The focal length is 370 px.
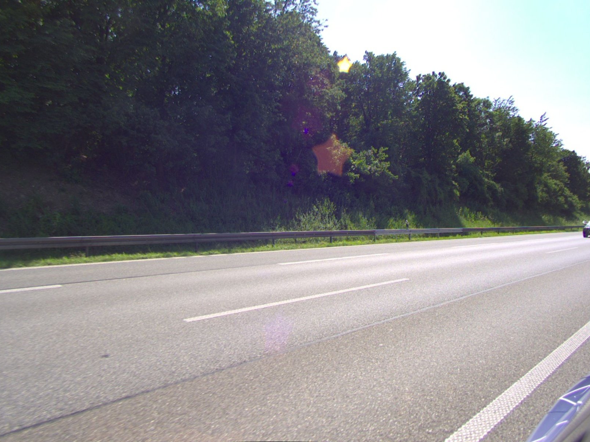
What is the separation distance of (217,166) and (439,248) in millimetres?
14063

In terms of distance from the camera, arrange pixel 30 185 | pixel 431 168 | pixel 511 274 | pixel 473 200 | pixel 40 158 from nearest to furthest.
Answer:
pixel 511 274, pixel 30 185, pixel 40 158, pixel 431 168, pixel 473 200

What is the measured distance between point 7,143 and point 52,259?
11100 mm

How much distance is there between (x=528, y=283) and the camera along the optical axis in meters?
8.61

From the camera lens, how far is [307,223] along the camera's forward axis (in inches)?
942

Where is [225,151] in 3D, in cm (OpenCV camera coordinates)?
(-443, -421, 2290)

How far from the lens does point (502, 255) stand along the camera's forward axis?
49.0ft

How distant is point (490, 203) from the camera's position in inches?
2013

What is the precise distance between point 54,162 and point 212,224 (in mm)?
8516

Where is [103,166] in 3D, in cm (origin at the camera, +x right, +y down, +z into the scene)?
(-1018, -278, 1889)

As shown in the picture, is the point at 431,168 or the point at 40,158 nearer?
the point at 40,158

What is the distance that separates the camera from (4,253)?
479 inches

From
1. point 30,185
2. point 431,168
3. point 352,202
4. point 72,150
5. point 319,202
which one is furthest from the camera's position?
point 431,168

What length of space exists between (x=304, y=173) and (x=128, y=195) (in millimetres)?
13647

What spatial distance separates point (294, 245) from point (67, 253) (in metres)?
9.59

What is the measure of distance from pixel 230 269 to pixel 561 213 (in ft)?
259

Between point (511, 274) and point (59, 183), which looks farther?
point (59, 183)

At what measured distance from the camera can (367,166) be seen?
29846mm

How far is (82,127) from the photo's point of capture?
1761 centimetres

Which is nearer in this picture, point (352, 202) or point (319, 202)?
point (319, 202)

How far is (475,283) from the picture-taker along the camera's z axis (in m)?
8.45

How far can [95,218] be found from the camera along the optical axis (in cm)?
1565

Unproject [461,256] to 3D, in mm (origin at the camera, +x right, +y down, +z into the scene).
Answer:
(6237, 1297, 14121)
